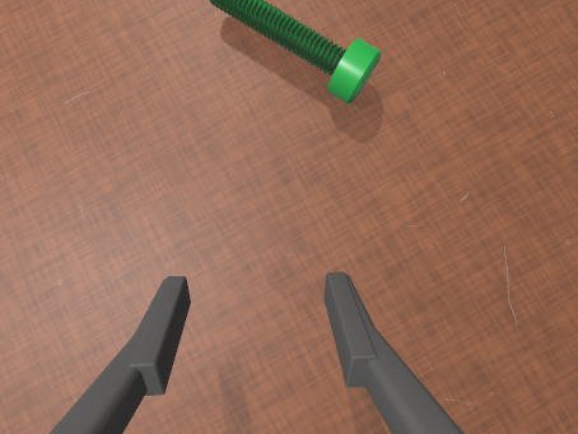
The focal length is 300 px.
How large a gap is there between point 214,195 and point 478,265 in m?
0.157

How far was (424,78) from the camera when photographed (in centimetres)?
18.6

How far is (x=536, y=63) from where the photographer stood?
0.188 m

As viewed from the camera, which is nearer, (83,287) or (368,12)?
(83,287)

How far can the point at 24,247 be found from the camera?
0.169 meters

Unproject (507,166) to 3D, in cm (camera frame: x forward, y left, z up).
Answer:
(18.1, -12.8, 3.0)

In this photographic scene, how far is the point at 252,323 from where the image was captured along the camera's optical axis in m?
0.167

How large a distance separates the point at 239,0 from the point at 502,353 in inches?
9.60

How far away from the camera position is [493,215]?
17.7 cm

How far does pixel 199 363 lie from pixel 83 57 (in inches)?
7.90

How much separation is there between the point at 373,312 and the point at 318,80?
5.57 inches

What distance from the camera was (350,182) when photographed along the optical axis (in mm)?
178

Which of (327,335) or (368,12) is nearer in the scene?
(327,335)

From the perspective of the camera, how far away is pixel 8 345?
16.2 centimetres

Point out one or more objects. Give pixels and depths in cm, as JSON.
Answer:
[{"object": "bolt", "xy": [299, 38], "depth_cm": 16.4}]

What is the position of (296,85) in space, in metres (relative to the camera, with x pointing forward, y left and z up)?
(0.184, -0.004, 0.080)

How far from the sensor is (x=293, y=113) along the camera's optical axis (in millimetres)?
182
